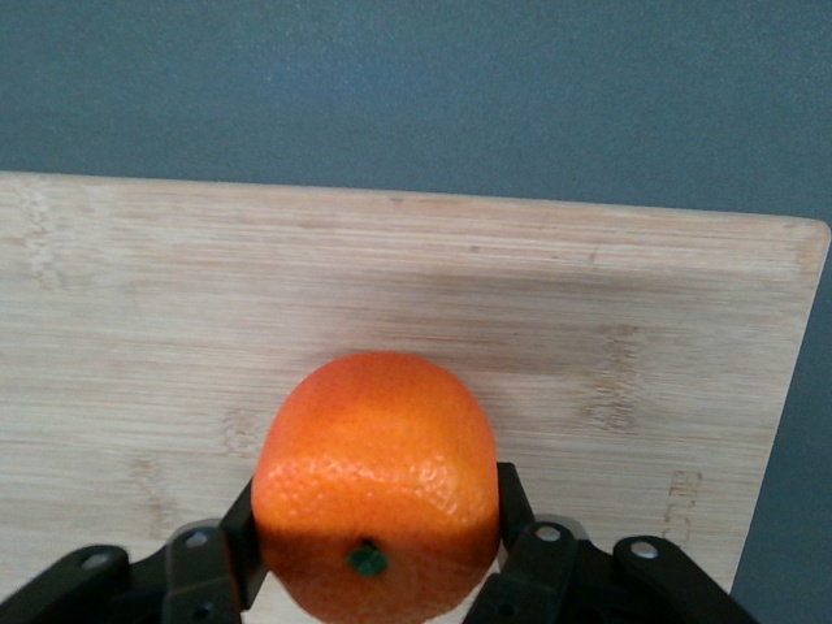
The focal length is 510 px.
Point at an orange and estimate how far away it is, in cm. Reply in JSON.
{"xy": [377, 510], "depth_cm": 11.4}
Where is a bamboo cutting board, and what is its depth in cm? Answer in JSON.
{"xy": [622, 338], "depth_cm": 15.7}
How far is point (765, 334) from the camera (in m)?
0.155
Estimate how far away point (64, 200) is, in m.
0.152
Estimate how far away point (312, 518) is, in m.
0.116
